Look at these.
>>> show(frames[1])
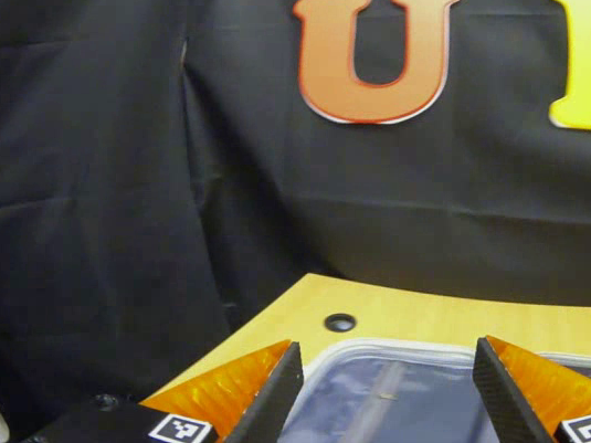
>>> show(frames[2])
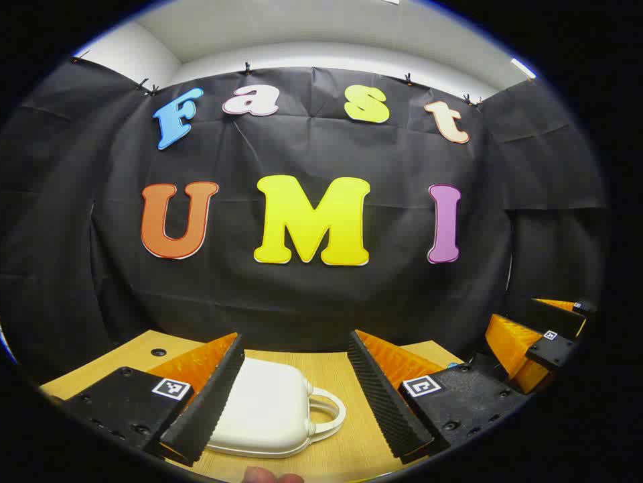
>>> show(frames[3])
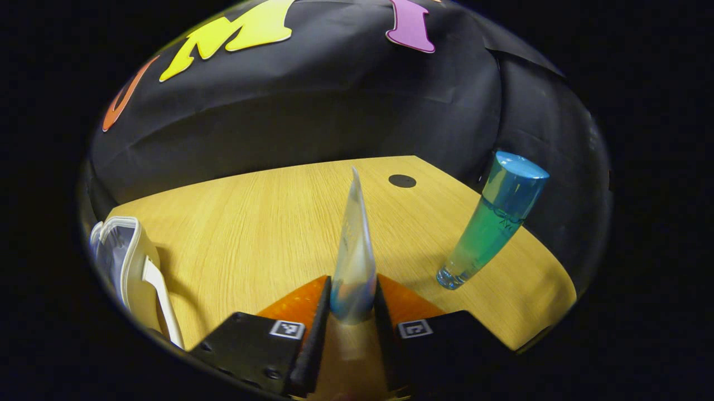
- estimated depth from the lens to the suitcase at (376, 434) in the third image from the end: 266 millimetres
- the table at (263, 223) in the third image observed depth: 208 millimetres
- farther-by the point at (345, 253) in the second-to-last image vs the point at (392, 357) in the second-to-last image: 546 millimetres
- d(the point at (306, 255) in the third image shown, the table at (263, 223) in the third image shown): 86 millimetres
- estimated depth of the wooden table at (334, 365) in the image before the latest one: 524 millimetres
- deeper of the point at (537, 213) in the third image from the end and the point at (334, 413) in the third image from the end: the point at (537, 213) in the third image from the end
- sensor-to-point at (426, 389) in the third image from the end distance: 311 millimetres
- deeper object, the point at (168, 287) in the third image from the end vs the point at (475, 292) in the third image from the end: the point at (168, 287) in the third image from the end
